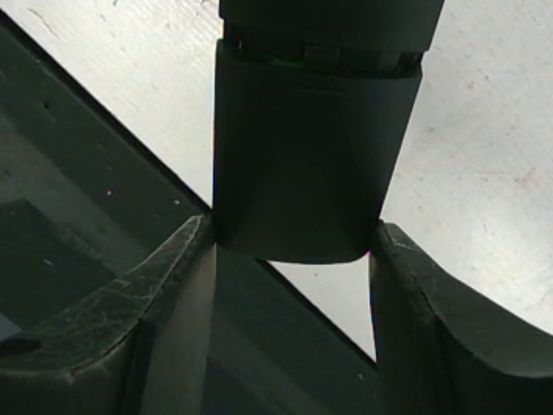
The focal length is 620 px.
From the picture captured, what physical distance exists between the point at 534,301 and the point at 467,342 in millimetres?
269

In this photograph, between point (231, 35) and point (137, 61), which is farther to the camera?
point (137, 61)

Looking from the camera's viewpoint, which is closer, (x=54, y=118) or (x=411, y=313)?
(x=411, y=313)

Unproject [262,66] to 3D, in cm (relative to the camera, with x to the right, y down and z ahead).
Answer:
(-0.3, -2.6, 11.1)

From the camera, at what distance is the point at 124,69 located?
0.283 m

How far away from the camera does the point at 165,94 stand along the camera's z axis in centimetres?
28.7

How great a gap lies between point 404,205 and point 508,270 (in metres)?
0.064

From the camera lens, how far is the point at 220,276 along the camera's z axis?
0.330m

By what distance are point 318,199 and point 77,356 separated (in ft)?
0.237

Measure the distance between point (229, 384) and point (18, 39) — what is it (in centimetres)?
21.6

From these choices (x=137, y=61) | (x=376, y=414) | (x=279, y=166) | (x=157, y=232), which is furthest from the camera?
(x=376, y=414)

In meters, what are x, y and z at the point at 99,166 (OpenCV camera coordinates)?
(-0.087, -0.021, 0.308)

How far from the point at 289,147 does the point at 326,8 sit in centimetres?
3.2

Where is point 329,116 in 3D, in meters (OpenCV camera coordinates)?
(0.010, -0.017, 0.117)

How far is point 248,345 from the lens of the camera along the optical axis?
349 millimetres

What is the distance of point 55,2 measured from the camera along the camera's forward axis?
0.272m

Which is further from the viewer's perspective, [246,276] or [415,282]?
[246,276]

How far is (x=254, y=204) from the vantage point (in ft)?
0.443

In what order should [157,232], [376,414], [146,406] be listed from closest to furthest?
[146,406], [157,232], [376,414]

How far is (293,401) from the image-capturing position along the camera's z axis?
1.197 feet

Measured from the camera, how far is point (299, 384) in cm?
35.8

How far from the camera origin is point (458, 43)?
260 millimetres

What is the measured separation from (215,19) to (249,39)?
16.6 centimetres
